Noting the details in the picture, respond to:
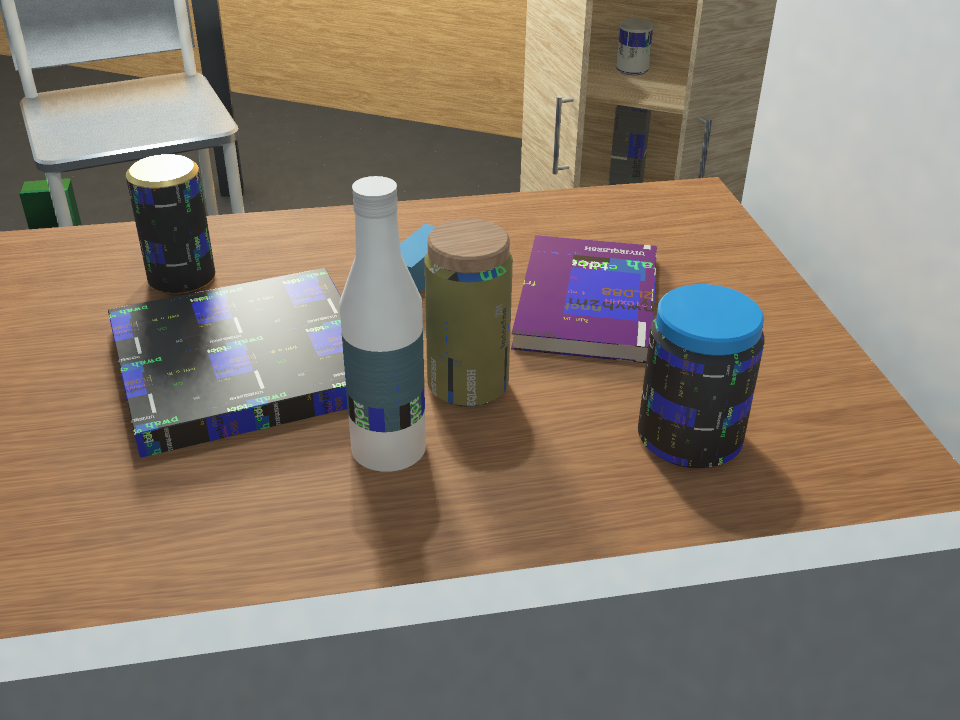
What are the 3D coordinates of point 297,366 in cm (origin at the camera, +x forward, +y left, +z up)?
(88.0, 15.5, -0.6)

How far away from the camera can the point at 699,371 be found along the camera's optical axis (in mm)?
758

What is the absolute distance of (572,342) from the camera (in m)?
0.934

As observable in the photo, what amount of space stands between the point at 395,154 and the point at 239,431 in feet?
8.455

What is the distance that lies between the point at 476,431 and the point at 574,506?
114 millimetres

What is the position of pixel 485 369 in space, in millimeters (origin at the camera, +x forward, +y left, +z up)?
(852, -5, -8)

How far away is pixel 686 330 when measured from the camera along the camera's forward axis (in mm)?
753

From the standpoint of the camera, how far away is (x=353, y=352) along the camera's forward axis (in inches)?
29.64

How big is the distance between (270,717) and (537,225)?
0.798m

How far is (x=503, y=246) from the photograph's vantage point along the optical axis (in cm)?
80.5

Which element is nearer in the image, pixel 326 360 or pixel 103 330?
pixel 326 360

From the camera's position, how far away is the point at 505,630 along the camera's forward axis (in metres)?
0.404

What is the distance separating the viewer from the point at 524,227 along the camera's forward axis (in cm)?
113.4

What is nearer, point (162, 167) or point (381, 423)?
point (381, 423)

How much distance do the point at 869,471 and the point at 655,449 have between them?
0.555ft

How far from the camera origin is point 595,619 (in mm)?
410

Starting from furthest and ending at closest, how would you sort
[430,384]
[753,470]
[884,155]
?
[884,155], [430,384], [753,470]
